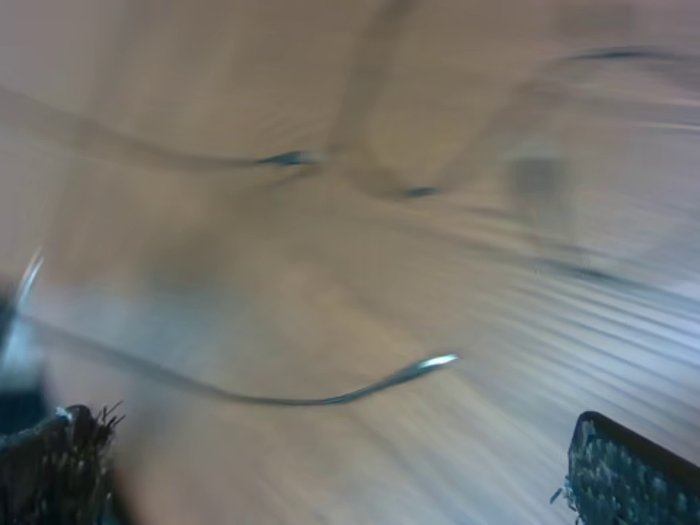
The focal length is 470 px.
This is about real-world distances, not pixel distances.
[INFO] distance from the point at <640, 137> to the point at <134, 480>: 62 centimeters.
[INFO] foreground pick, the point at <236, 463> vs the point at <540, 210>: The point at <540, 210>.
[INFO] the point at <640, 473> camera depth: 7 centimeters.
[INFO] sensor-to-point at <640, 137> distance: 30 centimeters.
